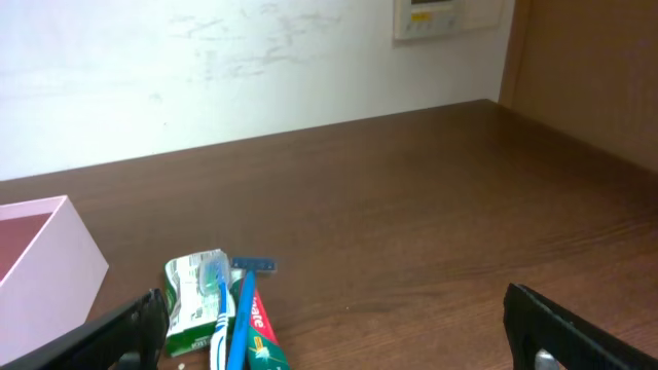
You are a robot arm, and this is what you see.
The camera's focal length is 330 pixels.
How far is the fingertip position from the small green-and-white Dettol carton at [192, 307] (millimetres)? approx 213 millimetres
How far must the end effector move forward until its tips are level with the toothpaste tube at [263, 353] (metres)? Around 0.099 metres forward.
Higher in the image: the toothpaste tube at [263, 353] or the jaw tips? In the image, the jaw tips appear higher than the toothpaste tube at [263, 353].
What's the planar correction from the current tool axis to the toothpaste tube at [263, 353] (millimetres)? It's 47 millimetres left and 144 millimetres down in the gripper's frame.
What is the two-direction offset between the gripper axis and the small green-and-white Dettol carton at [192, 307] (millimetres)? Go 108 millimetres left and 130 millimetres down.
